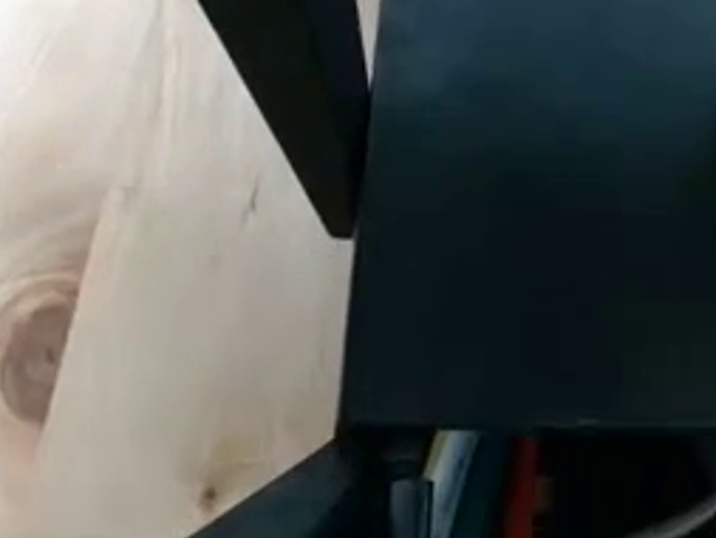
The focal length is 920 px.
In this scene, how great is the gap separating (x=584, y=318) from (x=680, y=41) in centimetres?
5.0

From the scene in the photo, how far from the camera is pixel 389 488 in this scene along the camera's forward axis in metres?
0.10

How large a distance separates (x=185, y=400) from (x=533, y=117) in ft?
0.24

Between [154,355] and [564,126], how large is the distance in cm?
8.2

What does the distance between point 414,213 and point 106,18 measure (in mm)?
130

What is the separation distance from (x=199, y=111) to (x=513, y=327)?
113mm

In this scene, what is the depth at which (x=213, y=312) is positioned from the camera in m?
0.17

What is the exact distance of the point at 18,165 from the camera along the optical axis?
0.633 ft

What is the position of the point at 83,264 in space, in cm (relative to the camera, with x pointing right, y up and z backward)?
(-4.9, 0.0, -17.6)

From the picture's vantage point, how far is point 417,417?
101 millimetres

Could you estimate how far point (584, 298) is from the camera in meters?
0.10

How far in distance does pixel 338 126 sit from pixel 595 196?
1.35 inches

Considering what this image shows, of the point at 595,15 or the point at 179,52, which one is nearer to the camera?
the point at 595,15

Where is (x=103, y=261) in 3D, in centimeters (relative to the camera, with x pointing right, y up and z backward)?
(-4.5, 0.1, -17.6)

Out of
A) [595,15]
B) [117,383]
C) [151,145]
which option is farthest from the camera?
[151,145]

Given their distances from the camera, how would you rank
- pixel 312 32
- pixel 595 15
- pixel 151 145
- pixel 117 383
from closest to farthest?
pixel 312 32
pixel 595 15
pixel 117 383
pixel 151 145

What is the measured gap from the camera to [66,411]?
157mm

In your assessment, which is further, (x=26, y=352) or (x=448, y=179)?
(x=26, y=352)

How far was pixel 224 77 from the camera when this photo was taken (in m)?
0.20

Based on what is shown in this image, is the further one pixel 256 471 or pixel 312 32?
pixel 256 471

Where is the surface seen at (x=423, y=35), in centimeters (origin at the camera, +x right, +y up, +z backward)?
(1.0, 3.4, -13.4)

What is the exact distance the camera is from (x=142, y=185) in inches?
7.35

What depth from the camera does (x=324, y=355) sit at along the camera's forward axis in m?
0.16
